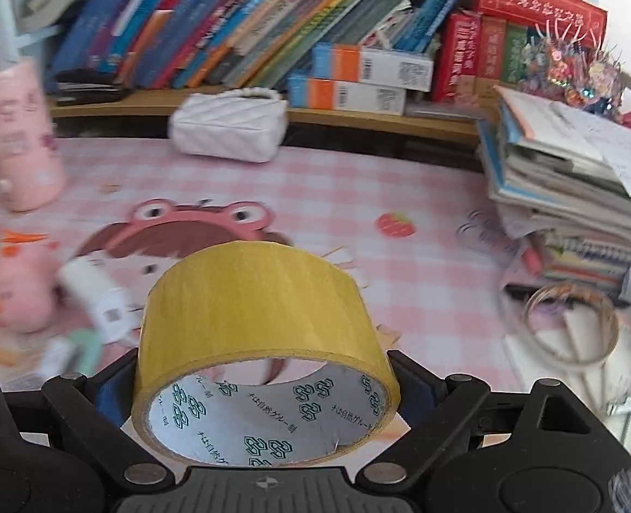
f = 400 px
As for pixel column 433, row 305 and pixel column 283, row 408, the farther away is pixel column 433, row 305.
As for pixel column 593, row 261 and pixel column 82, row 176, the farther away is pixel column 82, row 176.
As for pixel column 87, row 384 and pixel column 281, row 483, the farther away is pixel column 87, row 384.
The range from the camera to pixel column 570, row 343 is 0.275 meters.
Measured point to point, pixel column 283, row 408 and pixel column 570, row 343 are 0.258 meters apart.
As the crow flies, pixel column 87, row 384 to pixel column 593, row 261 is 0.395 meters.
